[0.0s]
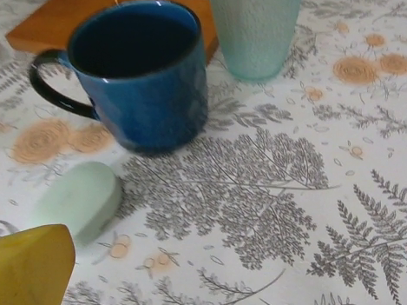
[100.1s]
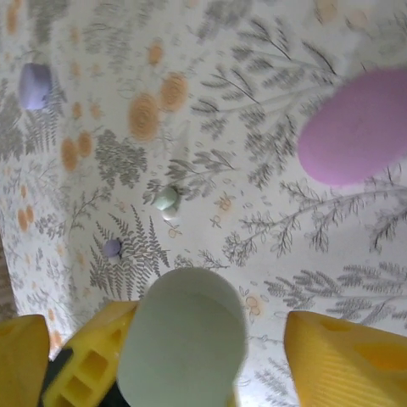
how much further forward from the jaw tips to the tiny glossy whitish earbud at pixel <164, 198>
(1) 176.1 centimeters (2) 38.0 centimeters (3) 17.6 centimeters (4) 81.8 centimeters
(3)

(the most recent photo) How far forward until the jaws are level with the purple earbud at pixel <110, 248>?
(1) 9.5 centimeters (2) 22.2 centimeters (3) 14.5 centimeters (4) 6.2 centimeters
(2)

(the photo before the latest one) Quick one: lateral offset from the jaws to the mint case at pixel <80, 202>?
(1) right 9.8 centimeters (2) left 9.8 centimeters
(2)

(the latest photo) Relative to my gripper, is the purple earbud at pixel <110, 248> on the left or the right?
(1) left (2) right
(1)

